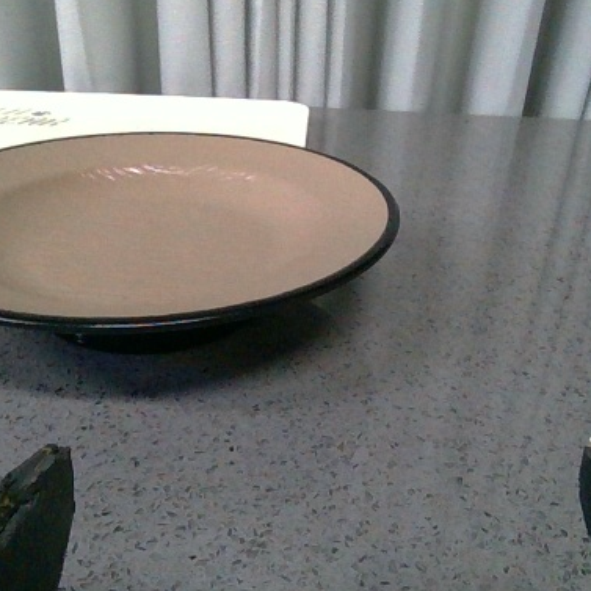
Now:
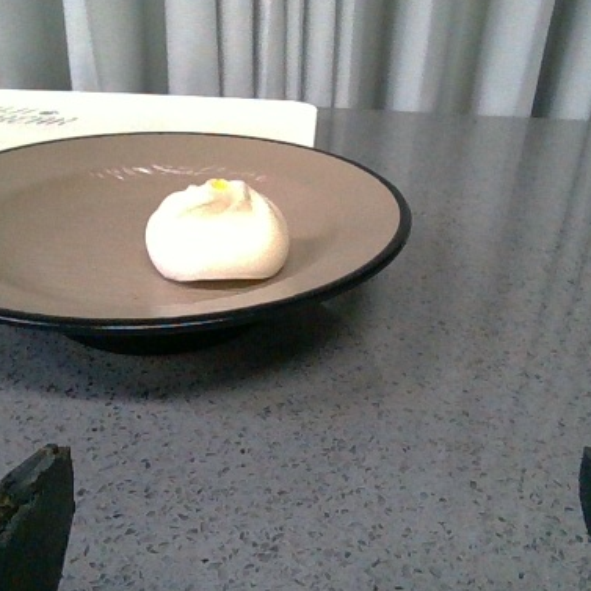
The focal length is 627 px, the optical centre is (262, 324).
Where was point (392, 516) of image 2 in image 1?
[379, 512]
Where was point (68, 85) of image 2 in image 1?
[60, 86]
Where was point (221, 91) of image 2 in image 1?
[214, 91]
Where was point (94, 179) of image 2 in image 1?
[85, 179]
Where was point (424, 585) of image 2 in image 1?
[410, 580]
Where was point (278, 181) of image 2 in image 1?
[268, 180]
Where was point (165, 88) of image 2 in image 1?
[158, 88]
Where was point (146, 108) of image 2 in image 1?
[137, 109]
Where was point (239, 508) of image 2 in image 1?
[227, 505]
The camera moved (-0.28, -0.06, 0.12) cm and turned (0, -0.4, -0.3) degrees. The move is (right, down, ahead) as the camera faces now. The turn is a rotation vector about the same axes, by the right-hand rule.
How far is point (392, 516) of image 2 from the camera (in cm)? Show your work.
Same point in image 1: (379, 512)
Lens distortion: small
Corrected for the turn = (379, 512) rotated by (0, 0.4, 0.3) degrees = (383, 513)
Disparity in x = 383 - 392 = -9 px, too small to triangulate
Estimated depth: about 18.8 cm
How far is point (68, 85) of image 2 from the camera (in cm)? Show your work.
Same point in image 1: (60, 86)
Lens distortion: small
Corrected for the turn = (60, 86) rotated by (0, 0.4, 0.3) degrees = (66, 85)
Disparity in x = 66 - 68 = -2 px, too small to triangulate
Estimated depth: about 74.5 cm
